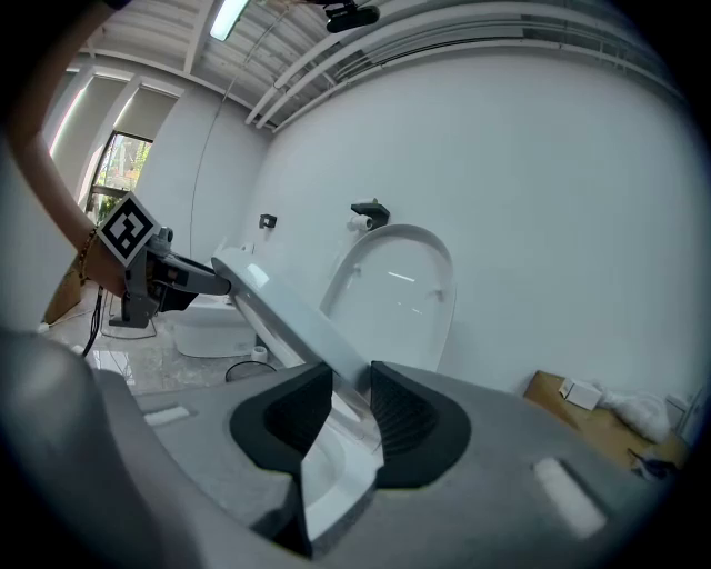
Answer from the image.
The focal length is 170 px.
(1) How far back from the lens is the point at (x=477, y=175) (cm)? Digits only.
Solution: 51.5
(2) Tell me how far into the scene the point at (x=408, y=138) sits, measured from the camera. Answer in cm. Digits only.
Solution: 70.1
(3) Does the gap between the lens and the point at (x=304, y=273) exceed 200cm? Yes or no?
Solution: No.
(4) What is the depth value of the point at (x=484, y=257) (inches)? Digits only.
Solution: 19.7
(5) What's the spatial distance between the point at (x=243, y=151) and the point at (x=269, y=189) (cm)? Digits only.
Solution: 101.3
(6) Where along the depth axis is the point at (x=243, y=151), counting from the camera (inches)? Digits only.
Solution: 68.6
